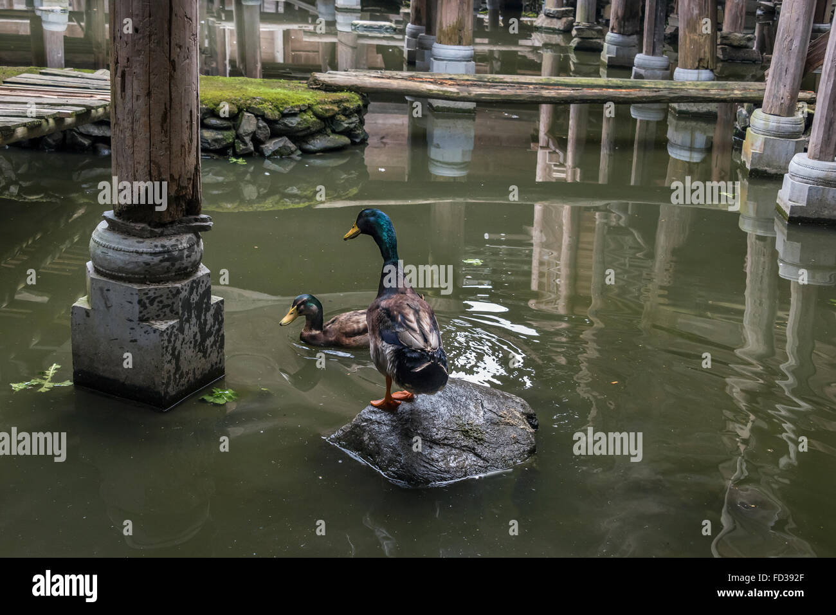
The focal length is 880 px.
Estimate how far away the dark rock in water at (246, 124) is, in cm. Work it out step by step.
Endpoints: (246, 111), (246, 140)
True span ≈ 31.6 cm
Apparent span = 140 − 111 = 29 px
Depth = focal length × true span ÷ apparent span = 880 × 31.6 ÷ 29 = 958.9 cm
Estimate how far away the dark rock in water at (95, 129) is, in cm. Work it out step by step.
Endpoints: (75, 128), (110, 130)
True span ≈ 36.6 cm
Apparent span = √((110 − 75)² + (130 − 128)²) = 35 px
Depth = focal length × true span ÷ apparent span = 880 × 36.6 ÷ 35 = 920.2 cm
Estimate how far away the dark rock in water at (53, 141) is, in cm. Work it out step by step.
Endpoints: (38, 145), (64, 139)
True span ≈ 27.8 cm
Apparent span = √((64 − 38)² + (145 − 139)²) = 27 px
Depth = focal length × true span ÷ apparent span = 880 × 27.8 ÷ 27 = 906.1 cm
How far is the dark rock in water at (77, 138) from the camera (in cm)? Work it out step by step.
Endpoints: (65, 140), (92, 140)
True span ≈ 28.8 cm
Apparent span = 92 − 65 = 27 px
Depth = focal length × true span ÷ apparent span = 880 × 28.8 ÷ 27 = 938.7 cm
